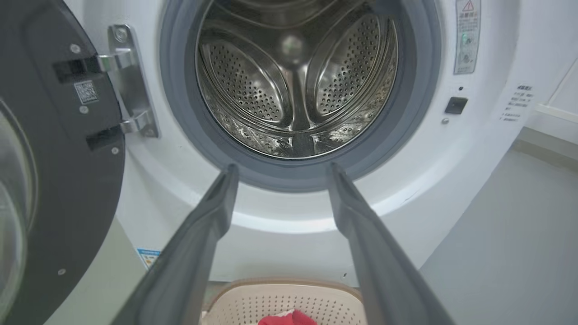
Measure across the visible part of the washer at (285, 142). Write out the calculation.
True size ~ 53.9 cm
Opposite edges: (78, 142), (511, 142)
Size in pixels = 511 - 78 = 433 px
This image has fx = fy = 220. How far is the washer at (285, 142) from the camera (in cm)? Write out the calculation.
Depth = focal length * true size / size in pixels = 220 * 53.9 / 433 = 27.4 cm
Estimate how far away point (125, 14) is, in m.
0.238
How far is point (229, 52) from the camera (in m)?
0.617
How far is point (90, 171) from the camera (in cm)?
24.7
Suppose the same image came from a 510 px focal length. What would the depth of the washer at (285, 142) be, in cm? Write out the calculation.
Depth = focal length * true size / size in pixels = 510 * 53.9 / 433 = 63.5 cm
